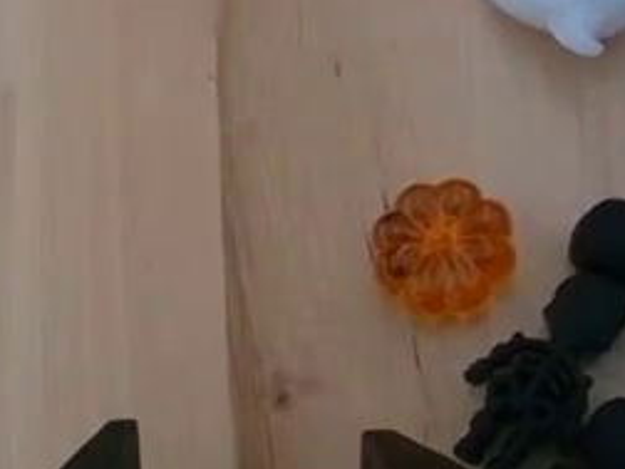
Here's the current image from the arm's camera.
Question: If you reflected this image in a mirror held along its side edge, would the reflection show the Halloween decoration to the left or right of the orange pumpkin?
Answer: left

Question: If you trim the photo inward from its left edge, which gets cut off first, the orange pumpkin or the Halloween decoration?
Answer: the orange pumpkin

